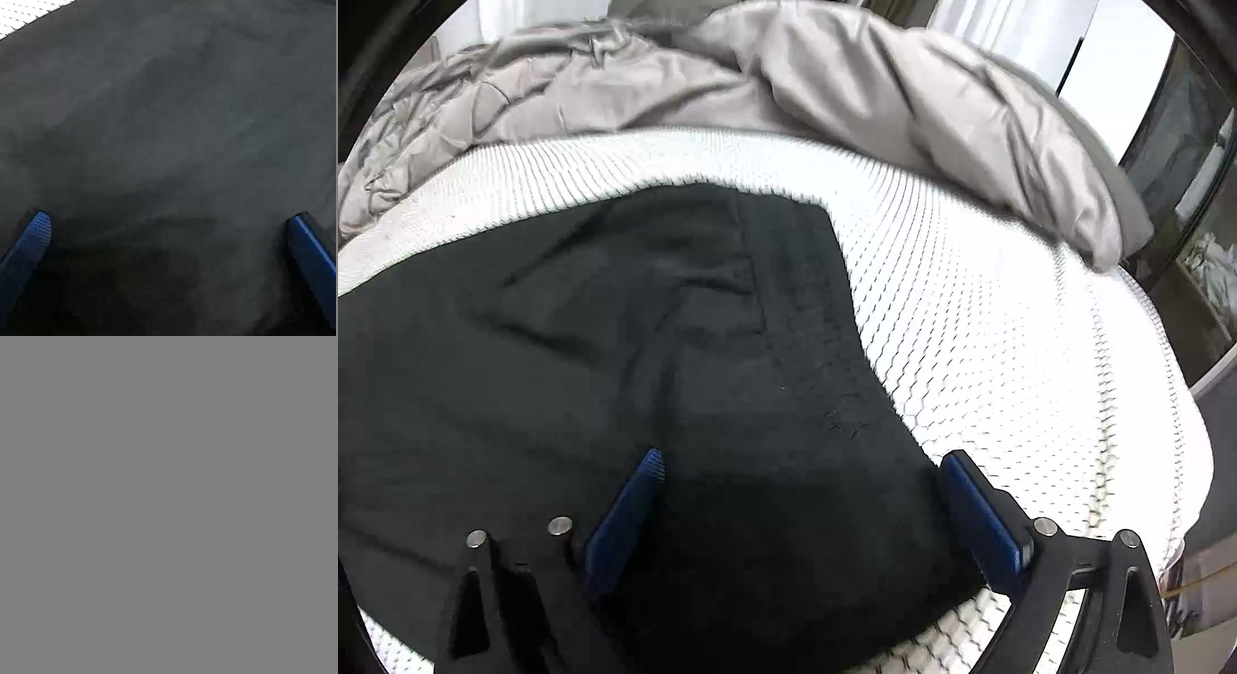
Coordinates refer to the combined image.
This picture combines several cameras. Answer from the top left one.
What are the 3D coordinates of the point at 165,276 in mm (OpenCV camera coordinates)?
(-1, 46, 111)

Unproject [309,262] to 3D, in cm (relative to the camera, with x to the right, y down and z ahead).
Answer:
(5.4, 3.8, 9.5)

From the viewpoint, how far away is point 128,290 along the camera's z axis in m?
0.110

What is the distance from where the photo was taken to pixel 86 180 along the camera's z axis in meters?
0.131

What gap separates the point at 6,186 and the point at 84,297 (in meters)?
0.073

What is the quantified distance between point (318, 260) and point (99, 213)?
0.094m

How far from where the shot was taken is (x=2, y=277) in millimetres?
74

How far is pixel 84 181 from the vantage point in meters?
0.131

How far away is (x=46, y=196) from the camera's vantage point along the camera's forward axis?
0.427ft

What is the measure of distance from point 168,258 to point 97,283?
0.108ft

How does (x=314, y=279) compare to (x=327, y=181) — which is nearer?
(x=314, y=279)

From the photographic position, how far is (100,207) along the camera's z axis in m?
0.125

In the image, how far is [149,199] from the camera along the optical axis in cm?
12.6

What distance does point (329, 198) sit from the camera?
120 millimetres

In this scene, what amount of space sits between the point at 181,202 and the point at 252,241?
0.119 ft

